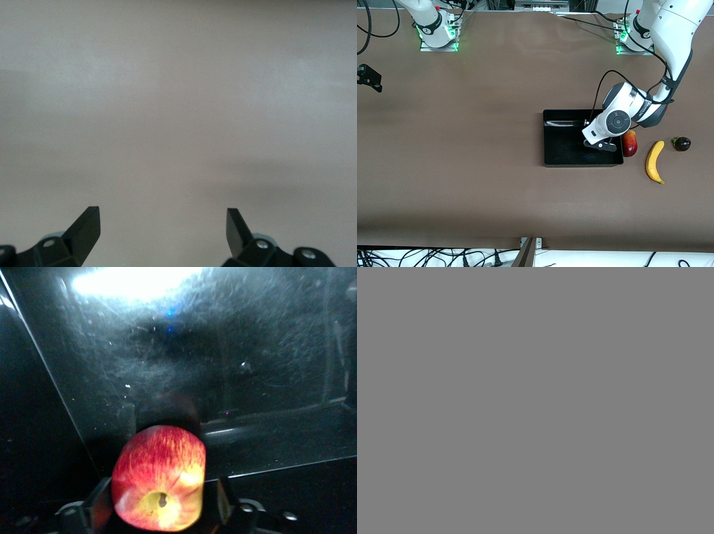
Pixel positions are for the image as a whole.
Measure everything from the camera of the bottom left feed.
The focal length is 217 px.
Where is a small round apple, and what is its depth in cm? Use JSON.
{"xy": [158, 485], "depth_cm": 13.5}
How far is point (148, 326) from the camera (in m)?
0.15
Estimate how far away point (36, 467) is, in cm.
14.3
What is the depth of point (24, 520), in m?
0.10
